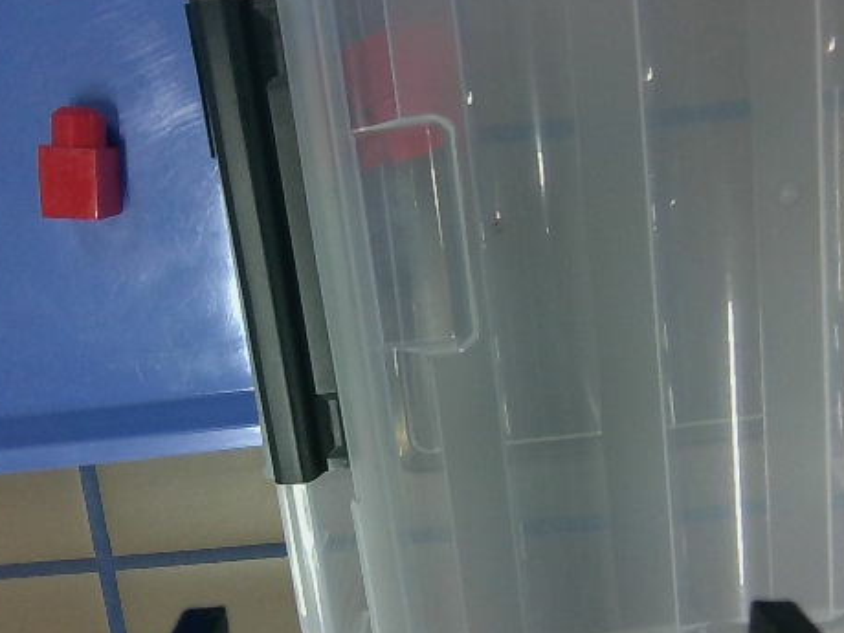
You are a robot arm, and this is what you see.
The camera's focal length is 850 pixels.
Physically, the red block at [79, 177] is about 5.9 centimetres in length.
